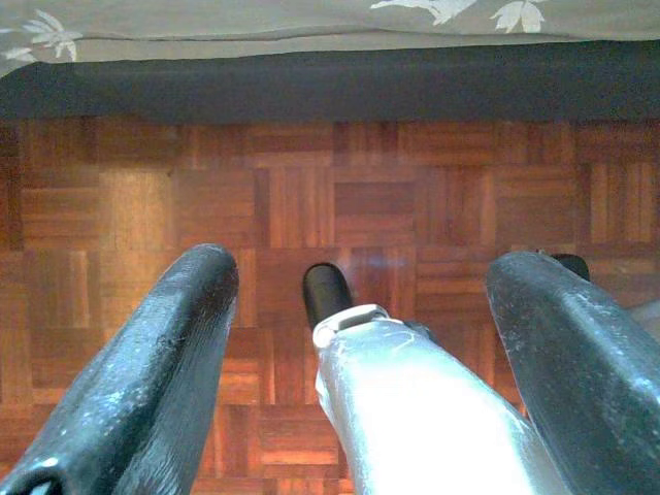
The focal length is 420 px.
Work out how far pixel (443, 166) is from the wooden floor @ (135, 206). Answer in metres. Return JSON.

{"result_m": 0.506}

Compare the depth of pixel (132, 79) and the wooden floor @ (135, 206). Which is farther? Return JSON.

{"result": "wooden floor @ (135, 206)"}

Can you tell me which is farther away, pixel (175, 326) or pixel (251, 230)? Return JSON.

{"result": "pixel (251, 230)"}

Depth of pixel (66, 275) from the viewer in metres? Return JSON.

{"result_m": 0.684}

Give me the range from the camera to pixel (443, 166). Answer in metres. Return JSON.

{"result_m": 0.665}

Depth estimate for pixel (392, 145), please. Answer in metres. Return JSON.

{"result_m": 0.665}

